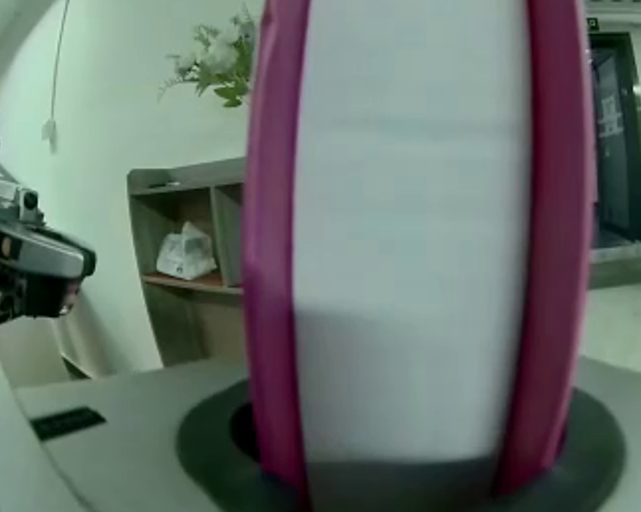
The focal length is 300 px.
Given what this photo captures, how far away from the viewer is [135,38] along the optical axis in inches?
37.43

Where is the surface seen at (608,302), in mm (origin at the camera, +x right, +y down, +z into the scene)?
(2299, 549, 1820)

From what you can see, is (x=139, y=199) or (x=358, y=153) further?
(x=139, y=199)

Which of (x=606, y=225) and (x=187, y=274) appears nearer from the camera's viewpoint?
(x=187, y=274)

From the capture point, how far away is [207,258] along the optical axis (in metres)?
0.72

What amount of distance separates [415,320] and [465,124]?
3.6 cm

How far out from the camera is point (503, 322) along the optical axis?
0.159 ft

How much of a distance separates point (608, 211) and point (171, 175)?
3.81m

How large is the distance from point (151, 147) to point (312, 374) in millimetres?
1102

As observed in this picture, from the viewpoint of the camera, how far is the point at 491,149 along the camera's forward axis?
0.04m

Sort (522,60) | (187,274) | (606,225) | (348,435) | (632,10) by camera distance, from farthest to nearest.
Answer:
(606,225)
(632,10)
(187,274)
(348,435)
(522,60)

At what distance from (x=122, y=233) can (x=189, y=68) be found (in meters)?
0.81

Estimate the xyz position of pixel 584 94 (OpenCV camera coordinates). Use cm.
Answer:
(4.1, -2.4, 3.0)

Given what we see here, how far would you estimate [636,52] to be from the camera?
4.564 feet

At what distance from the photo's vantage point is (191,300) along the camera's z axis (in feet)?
2.92

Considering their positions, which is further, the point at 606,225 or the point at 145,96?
the point at 606,225

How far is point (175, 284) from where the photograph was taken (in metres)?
0.71

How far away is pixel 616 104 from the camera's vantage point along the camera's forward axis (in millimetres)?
1820

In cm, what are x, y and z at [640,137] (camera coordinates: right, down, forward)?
(297.9, -94.4, 165.2)

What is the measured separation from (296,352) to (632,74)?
3.62 m

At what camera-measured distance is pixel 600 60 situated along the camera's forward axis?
5.957ft

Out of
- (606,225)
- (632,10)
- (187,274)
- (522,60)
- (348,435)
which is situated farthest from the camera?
(606,225)

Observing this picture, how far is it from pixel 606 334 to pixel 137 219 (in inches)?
104.12
